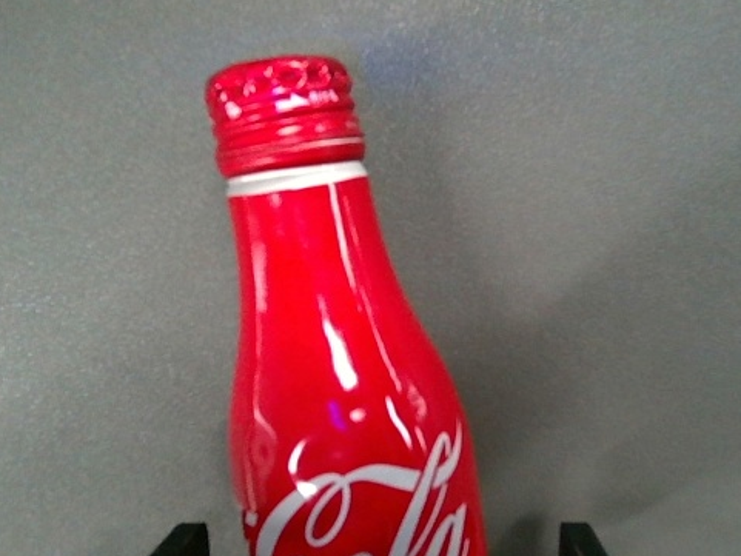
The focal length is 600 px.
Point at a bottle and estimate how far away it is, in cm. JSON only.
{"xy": [347, 482], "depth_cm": 10.0}
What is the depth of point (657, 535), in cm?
16.4
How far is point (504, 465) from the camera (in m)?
0.157
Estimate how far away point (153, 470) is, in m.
0.153
